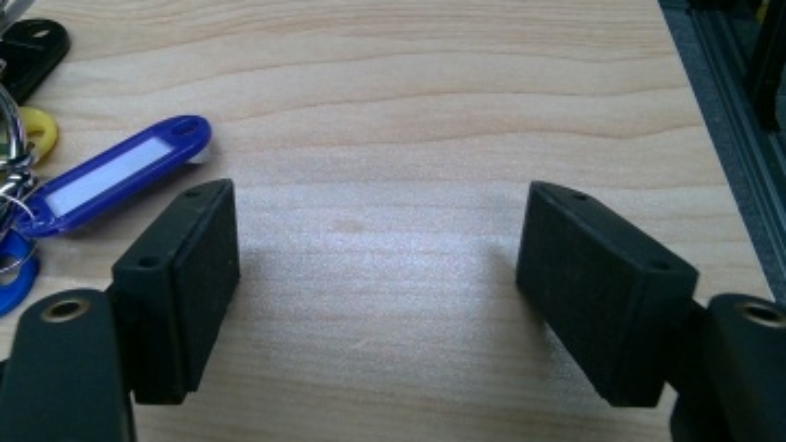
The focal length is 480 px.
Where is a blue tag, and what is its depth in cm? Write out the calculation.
Pixel: (96, 183)
Endpoints: (19, 227), (208, 125)
Size in pixels = sqrt((208 - 19)^2 + (227 - 125)^2) = 215 px
Actual size ≈ 4.6 cm
Depth = focal length * actual size / size in pixels = 480 * 4.6 / 215 = 10.3 cm
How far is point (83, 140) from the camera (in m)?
0.124
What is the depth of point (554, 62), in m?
0.139
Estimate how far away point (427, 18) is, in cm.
14.7
